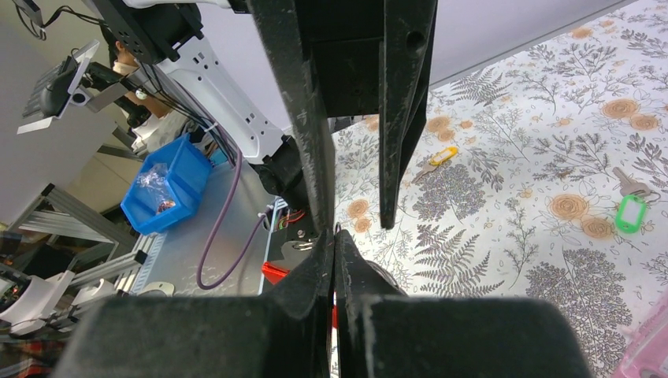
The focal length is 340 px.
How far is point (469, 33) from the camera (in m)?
0.739
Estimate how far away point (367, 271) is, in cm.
9.4
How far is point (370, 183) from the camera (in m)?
0.615
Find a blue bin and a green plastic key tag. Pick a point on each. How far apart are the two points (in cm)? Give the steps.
Blue bin: at (188, 172), depth ≈ 86.8 cm
Green plastic key tag: at (629, 216), depth ≈ 37.0 cm
Offset across the image ≈ 70.6 cm
Depth offset = 86.8 - 37.0 = 49.8 cm
Total distance = √(offset across the image² + depth offset²) = √(70.6² + 49.8²) = 86.4 cm
